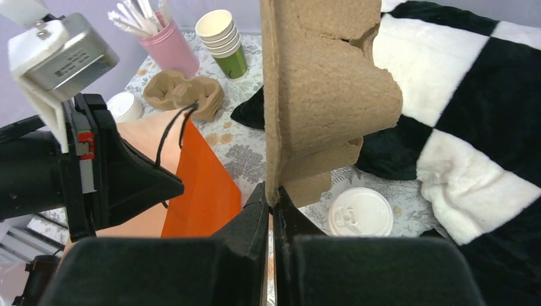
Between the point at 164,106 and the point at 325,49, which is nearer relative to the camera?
the point at 325,49

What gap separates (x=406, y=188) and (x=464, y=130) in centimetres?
18.1

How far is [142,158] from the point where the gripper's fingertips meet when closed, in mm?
147

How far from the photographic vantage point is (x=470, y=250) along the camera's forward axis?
1.285 ft

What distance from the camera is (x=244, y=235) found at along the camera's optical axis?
81mm

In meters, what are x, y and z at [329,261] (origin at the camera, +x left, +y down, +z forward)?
(-0.007, 0.012, 0.032)

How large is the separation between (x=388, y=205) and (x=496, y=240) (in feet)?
0.487

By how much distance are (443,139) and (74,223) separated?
412mm

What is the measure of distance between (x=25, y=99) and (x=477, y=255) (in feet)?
3.178

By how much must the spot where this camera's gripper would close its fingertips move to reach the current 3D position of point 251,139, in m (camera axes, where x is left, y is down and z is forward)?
(0.050, -0.056, 0.492)

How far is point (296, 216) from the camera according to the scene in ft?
0.318

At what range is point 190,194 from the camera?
0.337 m

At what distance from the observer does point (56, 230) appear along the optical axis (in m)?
0.648

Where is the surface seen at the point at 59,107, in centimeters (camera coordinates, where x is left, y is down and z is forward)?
(12.3, -2.8, 15.8)

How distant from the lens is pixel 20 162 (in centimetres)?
17.1

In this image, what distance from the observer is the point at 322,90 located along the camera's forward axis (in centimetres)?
9.8

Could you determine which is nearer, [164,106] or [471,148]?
[471,148]

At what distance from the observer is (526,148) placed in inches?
12.88

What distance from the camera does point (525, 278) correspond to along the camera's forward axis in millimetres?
356

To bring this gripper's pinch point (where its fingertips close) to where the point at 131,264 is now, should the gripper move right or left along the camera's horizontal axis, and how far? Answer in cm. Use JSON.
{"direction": "left", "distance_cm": 1.6}

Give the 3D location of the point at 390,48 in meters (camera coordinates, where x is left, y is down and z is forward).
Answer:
(-0.174, -0.160, 0.405)

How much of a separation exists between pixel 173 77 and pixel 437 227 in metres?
0.672

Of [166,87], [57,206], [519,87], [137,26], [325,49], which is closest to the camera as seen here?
[325,49]

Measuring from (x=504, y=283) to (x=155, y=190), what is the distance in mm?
453

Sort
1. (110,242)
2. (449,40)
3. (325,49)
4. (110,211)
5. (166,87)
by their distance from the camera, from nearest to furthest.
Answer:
(110,242) < (325,49) < (110,211) < (449,40) < (166,87)

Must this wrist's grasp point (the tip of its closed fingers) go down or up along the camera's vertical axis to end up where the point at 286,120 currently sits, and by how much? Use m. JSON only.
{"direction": "up", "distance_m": 0.031}

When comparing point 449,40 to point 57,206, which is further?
point 449,40
